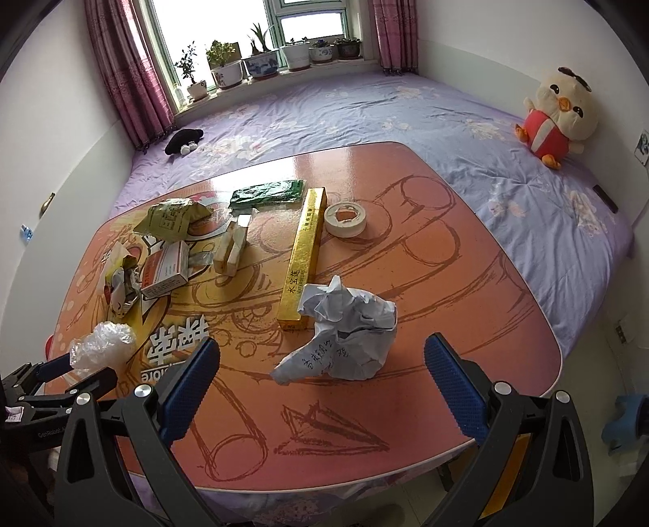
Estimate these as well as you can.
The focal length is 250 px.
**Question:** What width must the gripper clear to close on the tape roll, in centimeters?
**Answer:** 3.8 centimeters

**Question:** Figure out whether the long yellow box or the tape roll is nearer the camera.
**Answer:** the long yellow box

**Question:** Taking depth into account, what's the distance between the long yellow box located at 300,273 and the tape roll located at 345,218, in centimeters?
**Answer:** 7.3 centimeters

